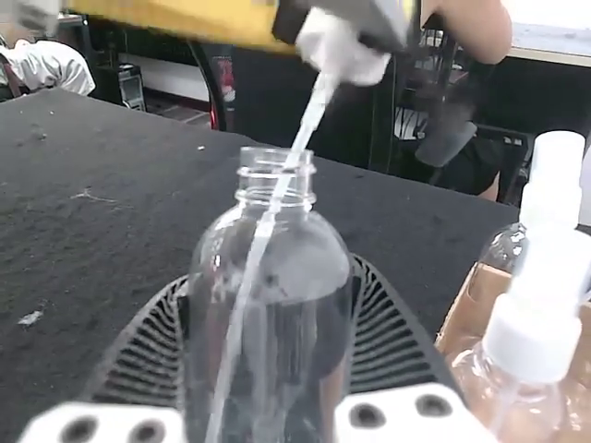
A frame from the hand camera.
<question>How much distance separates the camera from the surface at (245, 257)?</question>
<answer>105 mm from the camera.</answer>
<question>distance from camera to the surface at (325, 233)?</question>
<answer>Approximately 113 mm.</answer>
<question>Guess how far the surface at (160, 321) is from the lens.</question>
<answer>Around 104 mm.</answer>
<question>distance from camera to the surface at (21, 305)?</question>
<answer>Roughly 278 mm.</answer>
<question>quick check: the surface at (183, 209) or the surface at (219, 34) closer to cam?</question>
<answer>I'd say the surface at (219, 34).</answer>
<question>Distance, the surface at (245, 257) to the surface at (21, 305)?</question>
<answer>Looks like 246 mm.</answer>
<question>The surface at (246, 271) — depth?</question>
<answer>104 mm from the camera.</answer>
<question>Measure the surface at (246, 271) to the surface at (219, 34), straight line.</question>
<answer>Looks like 60 mm.</answer>
